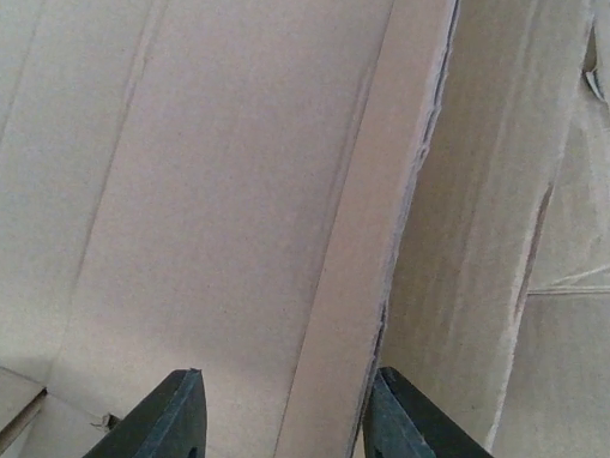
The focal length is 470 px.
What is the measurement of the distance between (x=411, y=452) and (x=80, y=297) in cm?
14.0

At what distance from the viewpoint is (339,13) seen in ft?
0.50

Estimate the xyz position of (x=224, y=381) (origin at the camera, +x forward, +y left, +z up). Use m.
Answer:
(0.151, 0.026, -0.050)

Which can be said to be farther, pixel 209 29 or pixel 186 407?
pixel 209 29

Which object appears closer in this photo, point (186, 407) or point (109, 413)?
point (186, 407)

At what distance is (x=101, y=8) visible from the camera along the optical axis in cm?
18.0

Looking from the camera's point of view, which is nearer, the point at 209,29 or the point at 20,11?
the point at 209,29

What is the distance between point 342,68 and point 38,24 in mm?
131

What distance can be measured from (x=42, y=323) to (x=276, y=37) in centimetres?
13.3

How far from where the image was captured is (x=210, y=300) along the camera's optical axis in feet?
0.51

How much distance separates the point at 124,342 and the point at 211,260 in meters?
0.04

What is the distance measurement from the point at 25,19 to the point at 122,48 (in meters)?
0.05

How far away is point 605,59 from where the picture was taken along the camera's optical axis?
157 millimetres

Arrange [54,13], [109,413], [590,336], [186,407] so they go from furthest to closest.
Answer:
1. [54,13]
2. [109,413]
3. [590,336]
4. [186,407]

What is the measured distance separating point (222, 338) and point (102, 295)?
0.158 ft

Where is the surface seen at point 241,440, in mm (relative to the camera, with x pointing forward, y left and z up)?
(146, 20, -66)

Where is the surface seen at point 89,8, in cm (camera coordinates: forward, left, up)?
(18.2, 8.6, 8.8)

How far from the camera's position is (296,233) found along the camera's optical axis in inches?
5.92

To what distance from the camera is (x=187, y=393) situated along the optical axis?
0.258 feet

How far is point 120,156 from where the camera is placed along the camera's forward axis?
6.70 inches

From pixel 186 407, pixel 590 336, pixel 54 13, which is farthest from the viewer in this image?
pixel 54 13

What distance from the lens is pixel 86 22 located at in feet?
0.59

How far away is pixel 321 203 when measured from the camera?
0.15 meters
